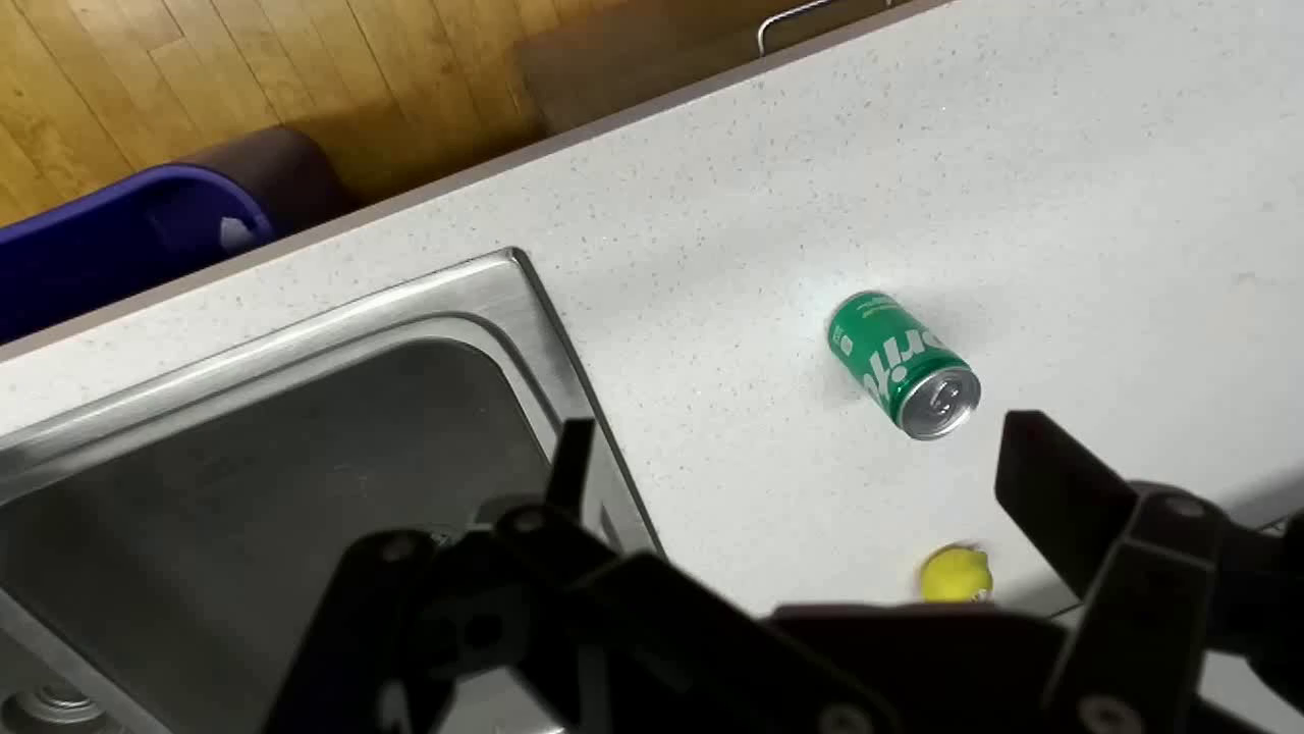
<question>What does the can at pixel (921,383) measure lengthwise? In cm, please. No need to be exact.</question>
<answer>Looks like 11 cm.</answer>
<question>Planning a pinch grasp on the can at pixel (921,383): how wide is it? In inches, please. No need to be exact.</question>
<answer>I'd put it at 2 in.</answer>
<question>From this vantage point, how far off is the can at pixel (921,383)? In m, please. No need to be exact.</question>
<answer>Roughly 0.44 m.</answer>
